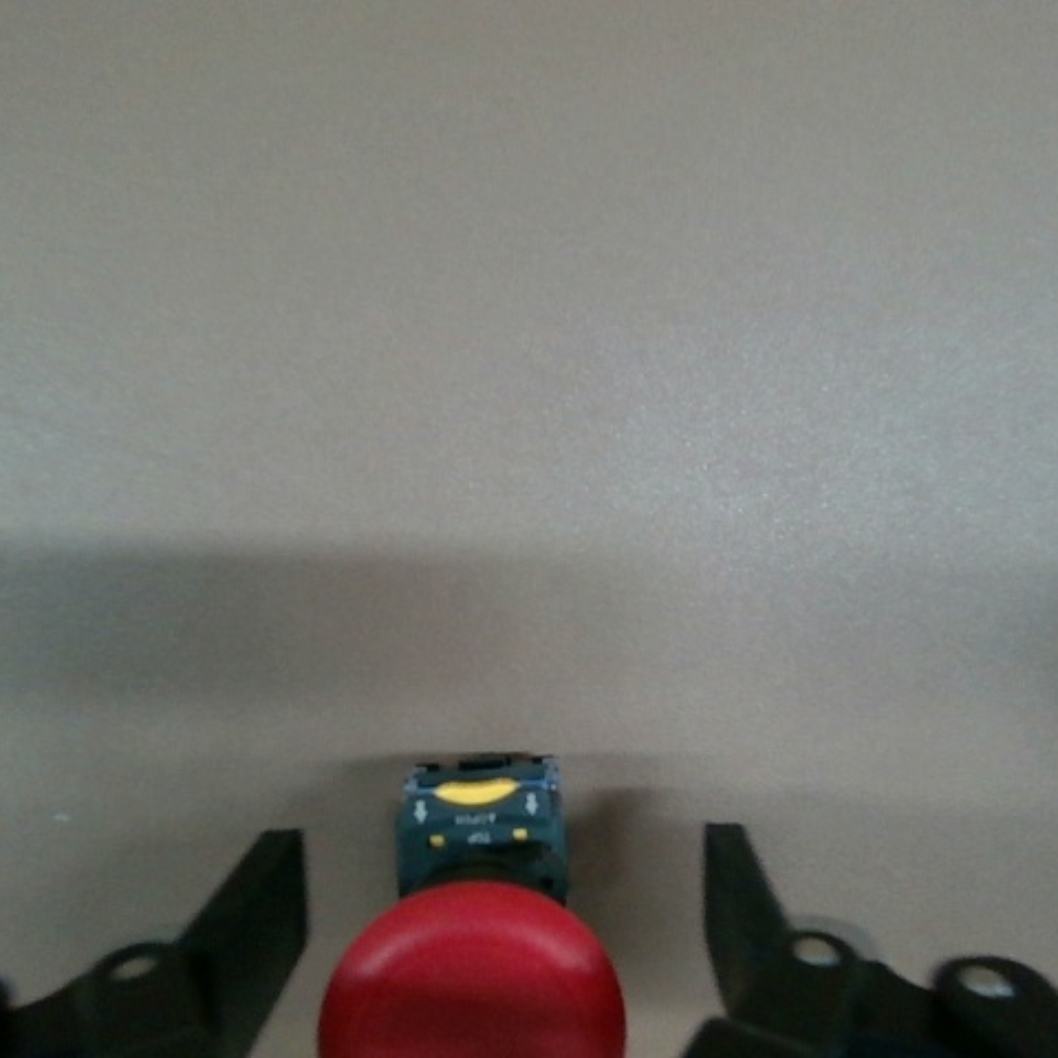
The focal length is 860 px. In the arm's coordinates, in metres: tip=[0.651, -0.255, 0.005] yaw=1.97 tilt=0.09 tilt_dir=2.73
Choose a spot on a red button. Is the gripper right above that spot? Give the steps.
Red button: at (477, 992)
Spot straight below the gripper: (506, 861)
Error right in the image ≈ -0.004 m
Error up in the image ≈ 0.007 m (measured in the arm's xy plane; from this camera angle, the point appears below the landing spot)
Image right, in the arm's axes = (cos(yaw), sin(yaw)) = (cos(1.97), sin(1.97)) = (-0.389, 0.921)
Image up, in the arm's axes = (-sin(yaw), cos(yaw)) = (-0.921, -0.389)
Move = error right * image right + error up * image up = -0.004 * (-0.389, 0.921) + 0.007 * (-0.921, -0.389) = (-0.005, -0.006) m
Goal = tip + move = (0.651, -0.255) + (-0.005, -0.006) = (0.646, -0.261) m
Distance to move = sqrt((-0.005)^2 + (-0.006)^2) = 0.008 m
Lined up (within 0.02 m)? 0.008 < 0.02, so yes
